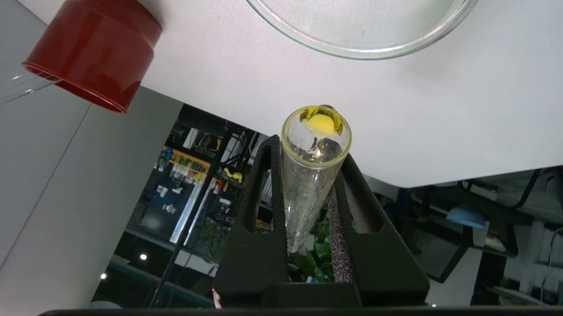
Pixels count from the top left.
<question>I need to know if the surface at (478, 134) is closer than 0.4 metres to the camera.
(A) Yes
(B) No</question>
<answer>(A)</answer>
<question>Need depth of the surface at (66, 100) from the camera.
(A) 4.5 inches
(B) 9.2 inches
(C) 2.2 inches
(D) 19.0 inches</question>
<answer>(D)</answer>
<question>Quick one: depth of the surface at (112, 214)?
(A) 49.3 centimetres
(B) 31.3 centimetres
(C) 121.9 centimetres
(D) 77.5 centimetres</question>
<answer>(D)</answer>
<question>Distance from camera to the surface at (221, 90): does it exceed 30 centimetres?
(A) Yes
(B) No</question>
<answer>(A)</answer>
